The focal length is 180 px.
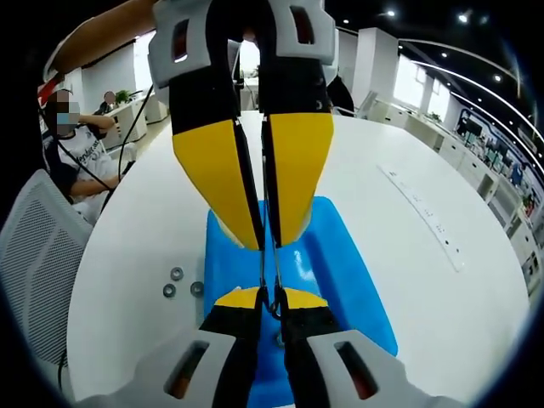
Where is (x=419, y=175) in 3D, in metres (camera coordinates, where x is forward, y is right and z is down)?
(0.359, 0.389, -0.087)

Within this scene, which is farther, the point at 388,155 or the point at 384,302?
the point at 388,155

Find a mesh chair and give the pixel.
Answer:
(38,255)

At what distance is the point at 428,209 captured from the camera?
26.1 cm

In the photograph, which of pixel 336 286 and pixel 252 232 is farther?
pixel 336 286

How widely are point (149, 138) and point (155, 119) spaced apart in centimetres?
108.2

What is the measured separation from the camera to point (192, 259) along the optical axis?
0.177 metres

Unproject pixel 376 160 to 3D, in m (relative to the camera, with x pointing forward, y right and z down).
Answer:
(0.384, 0.254, -0.119)

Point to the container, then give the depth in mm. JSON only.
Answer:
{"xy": [349, 280], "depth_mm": 136}

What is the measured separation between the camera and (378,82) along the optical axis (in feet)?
8.853

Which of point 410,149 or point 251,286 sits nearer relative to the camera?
point 251,286

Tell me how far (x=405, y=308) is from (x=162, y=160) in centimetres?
49.5

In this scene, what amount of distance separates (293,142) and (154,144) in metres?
0.527

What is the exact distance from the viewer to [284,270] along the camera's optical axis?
6.85 inches

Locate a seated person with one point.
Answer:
(73, 136)

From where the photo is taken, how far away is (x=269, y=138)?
0.054 m

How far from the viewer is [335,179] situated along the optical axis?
30.3cm

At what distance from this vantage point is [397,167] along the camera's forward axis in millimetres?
370

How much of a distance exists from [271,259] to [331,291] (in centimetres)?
6.9

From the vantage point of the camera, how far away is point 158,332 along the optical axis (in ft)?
0.367
